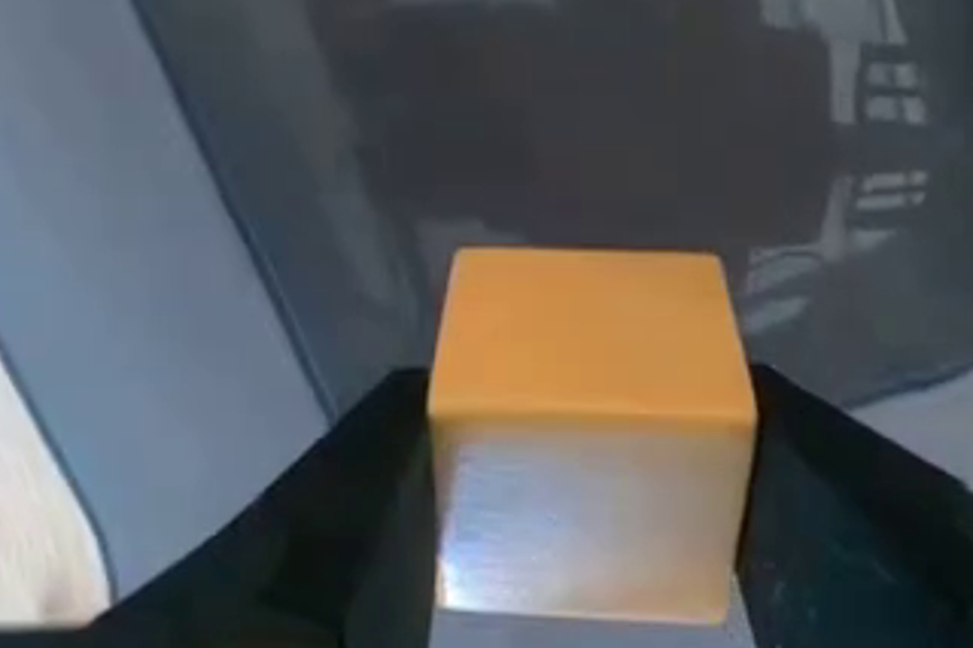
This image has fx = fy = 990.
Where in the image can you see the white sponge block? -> The camera can't see the white sponge block from here.
